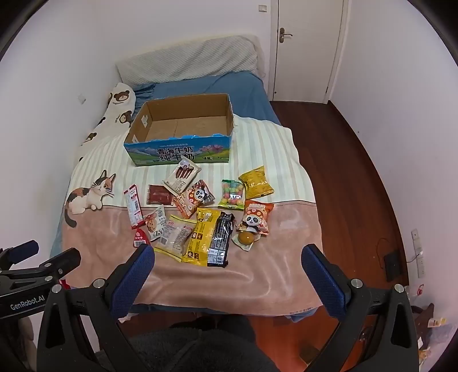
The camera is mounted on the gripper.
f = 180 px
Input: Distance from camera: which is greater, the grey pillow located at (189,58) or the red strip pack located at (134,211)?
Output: The farther one is the grey pillow.
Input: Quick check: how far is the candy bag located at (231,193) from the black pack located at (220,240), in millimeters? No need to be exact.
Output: My estimate is 143 mm.
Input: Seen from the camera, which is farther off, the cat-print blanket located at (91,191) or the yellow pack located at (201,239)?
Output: The cat-print blanket is the farther one.
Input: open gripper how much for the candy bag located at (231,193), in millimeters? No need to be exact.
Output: Best guess: 65 mm.
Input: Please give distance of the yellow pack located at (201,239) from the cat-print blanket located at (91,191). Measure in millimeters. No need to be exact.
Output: Best guess: 457 mm.
